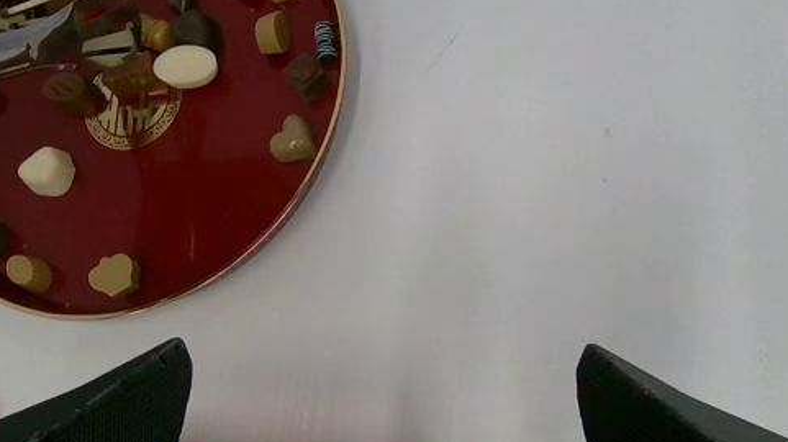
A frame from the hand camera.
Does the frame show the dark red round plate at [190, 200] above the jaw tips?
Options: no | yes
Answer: yes
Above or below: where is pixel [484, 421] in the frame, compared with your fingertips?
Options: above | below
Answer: below
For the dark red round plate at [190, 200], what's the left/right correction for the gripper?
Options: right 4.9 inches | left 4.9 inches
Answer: left 4.9 inches
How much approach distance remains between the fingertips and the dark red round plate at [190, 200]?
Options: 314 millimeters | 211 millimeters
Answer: 211 millimeters
